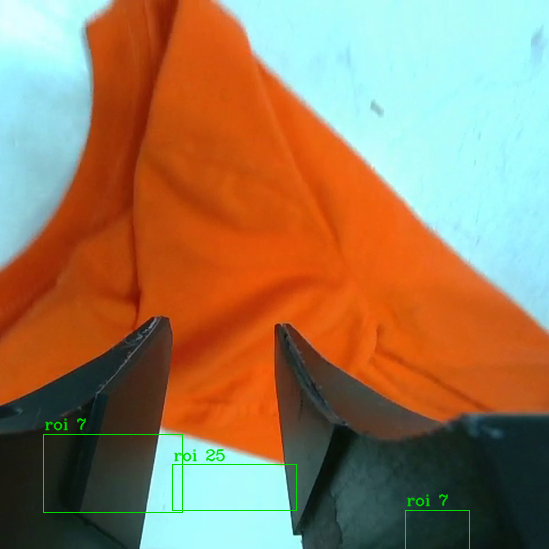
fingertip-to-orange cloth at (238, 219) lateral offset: right: 0.5cm
